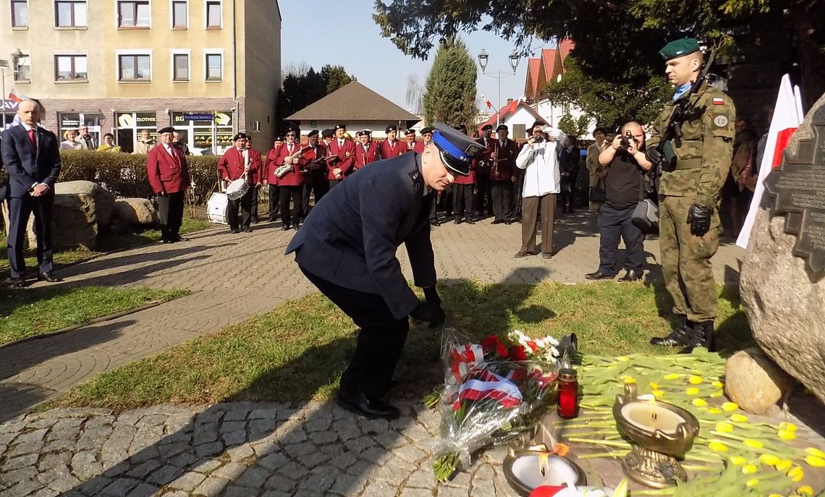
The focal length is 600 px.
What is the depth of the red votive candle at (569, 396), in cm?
358.8
